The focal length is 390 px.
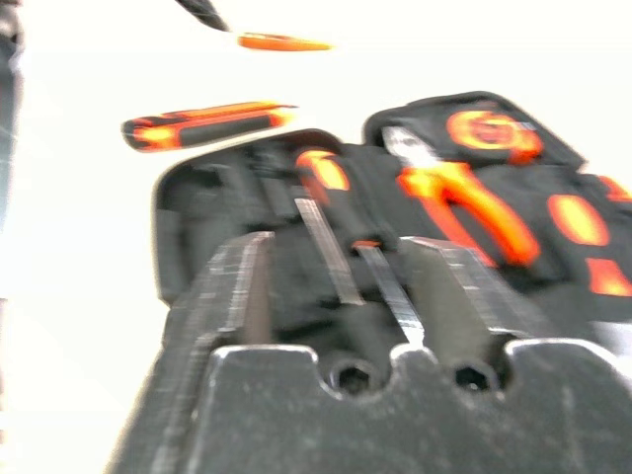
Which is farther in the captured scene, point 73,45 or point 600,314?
point 73,45

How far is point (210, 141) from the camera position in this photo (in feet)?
1.037

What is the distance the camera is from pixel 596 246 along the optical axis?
8.61 inches

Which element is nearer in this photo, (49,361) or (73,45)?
(49,361)

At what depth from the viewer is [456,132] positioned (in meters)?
0.284

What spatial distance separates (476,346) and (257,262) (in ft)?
0.145

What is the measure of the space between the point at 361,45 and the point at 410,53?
0.165ft

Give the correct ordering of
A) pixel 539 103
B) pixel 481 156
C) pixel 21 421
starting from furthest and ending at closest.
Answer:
pixel 539 103
pixel 481 156
pixel 21 421

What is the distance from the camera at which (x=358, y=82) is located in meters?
0.359

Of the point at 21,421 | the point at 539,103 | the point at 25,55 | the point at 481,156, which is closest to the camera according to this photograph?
the point at 21,421

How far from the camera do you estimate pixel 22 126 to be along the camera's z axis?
1.085 ft

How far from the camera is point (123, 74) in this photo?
381mm

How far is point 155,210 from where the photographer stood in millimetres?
242

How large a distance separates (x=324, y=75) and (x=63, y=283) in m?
0.276

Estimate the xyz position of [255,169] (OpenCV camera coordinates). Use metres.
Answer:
(-0.039, -0.045, 0.272)

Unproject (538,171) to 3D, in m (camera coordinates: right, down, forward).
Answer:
(0.151, -0.042, 0.259)

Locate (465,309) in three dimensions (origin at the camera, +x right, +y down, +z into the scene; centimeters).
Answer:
(2.7, 1.3, 7.0)

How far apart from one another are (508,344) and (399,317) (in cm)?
14.1

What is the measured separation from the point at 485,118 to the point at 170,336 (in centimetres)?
29.4

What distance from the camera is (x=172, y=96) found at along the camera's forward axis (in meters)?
0.357

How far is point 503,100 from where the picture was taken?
0.303 m

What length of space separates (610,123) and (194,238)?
31.1 centimetres

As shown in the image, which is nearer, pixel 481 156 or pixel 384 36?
pixel 481 156
